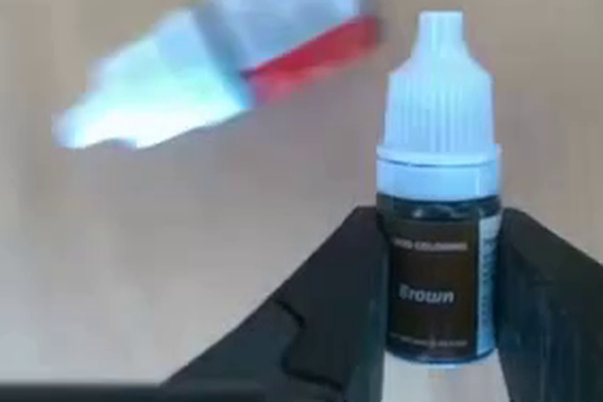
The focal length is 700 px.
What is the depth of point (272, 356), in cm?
6.3
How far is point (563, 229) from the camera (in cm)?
13.7
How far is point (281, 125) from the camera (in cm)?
12.2
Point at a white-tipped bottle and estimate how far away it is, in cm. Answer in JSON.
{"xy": [437, 152], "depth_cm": 9.5}
